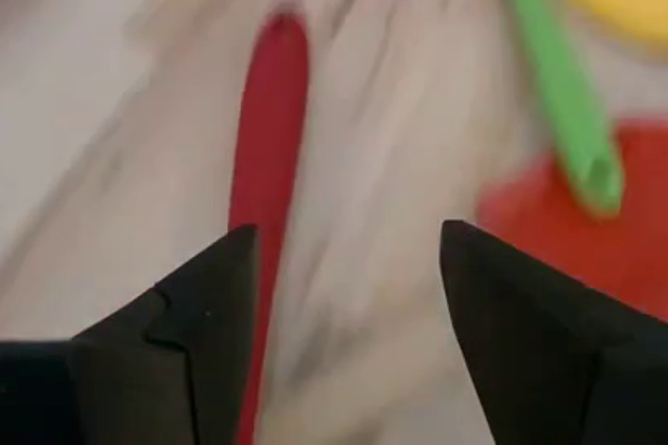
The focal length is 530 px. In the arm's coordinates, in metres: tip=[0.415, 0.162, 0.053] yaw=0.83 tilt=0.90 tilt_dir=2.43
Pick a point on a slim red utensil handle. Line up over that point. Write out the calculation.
Slim red utensil handle: at (267, 167)
Where the gripper would land: (353, 320)
Gap right in the image ≈ -0.027 m
Gap up in the image ≈ 0.050 m
Image right, in the arm's axes = (cos(yaw), sin(yaw)) = (cos(0.83), sin(0.83)) = (0.675, 0.738)
Image up, in the arm's axes = (-sin(yaw), cos(yaw)) = (-0.738, 0.675)
Move = gap right * image right + gap up * image up = -0.027 * (0.675, 0.738) + 0.050 * (-0.738, 0.675) = (-0.055, 0.014) m
Goal = tip + move = (0.415, 0.162) + (-0.055, 0.014) = (0.360, 0.176) m
Distance to move = sqrt((-0.055)^2 + 0.014^2) = 0.057 m
Lined up to begin with (within 0.02 m)? 0.057 >= 0.02, so no
